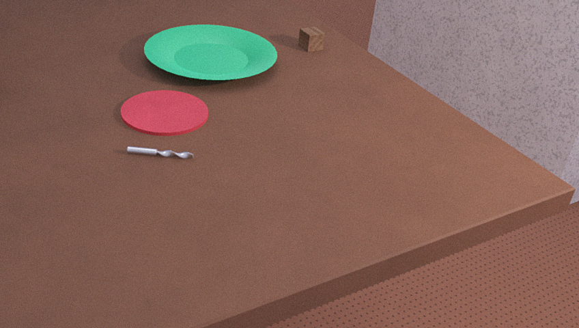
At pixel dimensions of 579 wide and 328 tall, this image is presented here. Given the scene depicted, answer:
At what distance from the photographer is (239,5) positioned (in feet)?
3.29

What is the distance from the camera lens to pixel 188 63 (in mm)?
808

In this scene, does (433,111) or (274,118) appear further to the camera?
(433,111)

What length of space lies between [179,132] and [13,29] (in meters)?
0.34

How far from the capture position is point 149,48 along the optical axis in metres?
0.81

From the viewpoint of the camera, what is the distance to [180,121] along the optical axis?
2.268ft

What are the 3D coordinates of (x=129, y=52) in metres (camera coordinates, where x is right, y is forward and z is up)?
(-0.203, 0.829, 0.141)

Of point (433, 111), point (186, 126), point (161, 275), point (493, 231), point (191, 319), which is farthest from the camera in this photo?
point (433, 111)

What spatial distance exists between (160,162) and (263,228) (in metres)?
0.14

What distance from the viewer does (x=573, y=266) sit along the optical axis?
1.60m

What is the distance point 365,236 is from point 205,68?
1.115 ft

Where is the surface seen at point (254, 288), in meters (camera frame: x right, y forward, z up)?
(-0.027, 0.502, -0.095)

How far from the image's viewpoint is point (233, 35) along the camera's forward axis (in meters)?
0.88

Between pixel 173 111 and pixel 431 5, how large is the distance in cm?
144.5

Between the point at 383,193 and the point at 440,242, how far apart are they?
75mm

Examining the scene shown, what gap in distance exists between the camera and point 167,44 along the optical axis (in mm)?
836

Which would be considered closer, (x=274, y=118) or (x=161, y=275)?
(x=161, y=275)

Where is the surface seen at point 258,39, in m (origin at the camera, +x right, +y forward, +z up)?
(-0.041, 0.867, 0.165)

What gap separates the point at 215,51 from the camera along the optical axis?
2.775ft

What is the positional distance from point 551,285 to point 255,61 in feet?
3.47

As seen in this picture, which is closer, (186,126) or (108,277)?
(108,277)

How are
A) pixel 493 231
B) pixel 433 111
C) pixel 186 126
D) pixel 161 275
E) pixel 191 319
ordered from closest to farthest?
pixel 191 319, pixel 161 275, pixel 493 231, pixel 186 126, pixel 433 111

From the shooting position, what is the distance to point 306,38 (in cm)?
87.5
